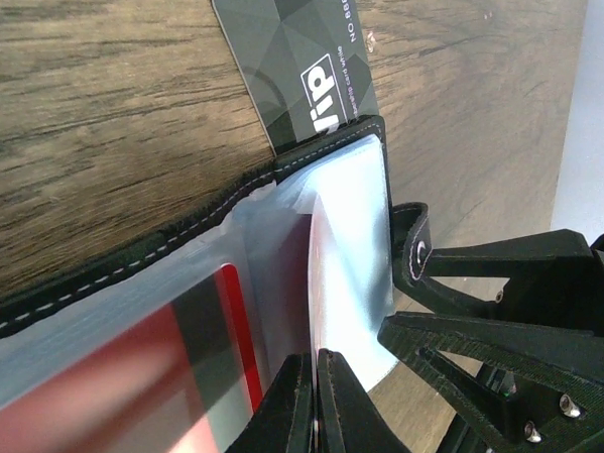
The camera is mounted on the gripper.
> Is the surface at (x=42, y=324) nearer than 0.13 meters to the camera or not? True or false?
True.
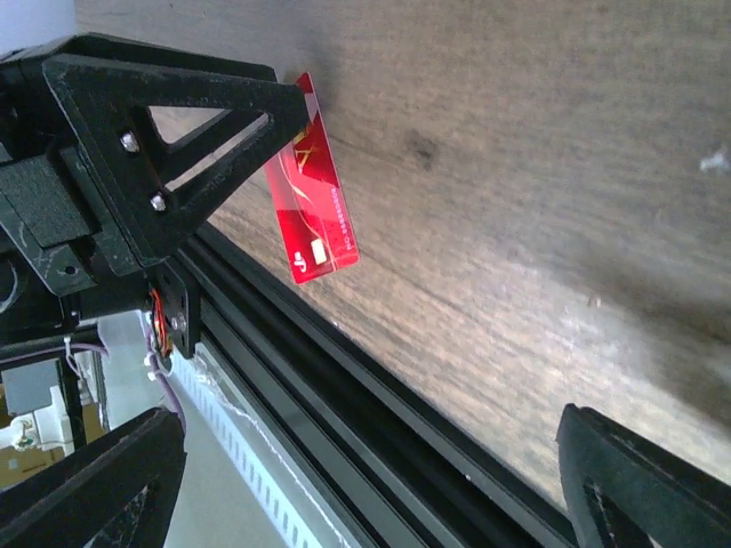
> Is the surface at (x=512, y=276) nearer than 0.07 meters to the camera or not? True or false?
False.
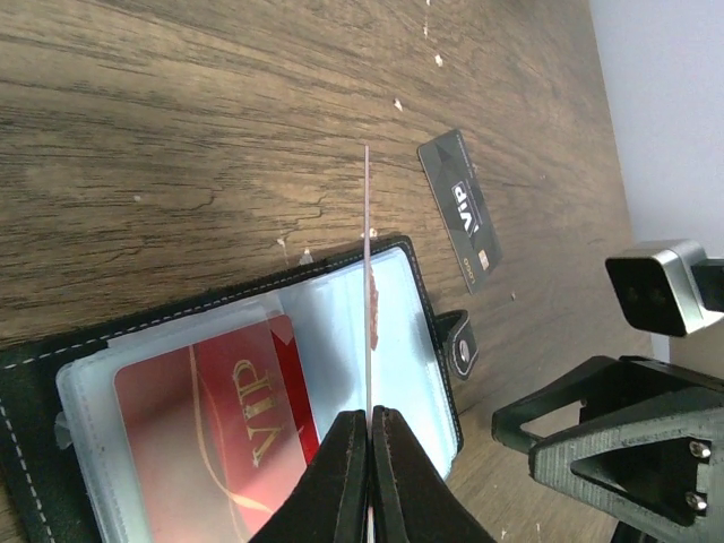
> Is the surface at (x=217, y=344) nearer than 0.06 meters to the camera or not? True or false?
False.
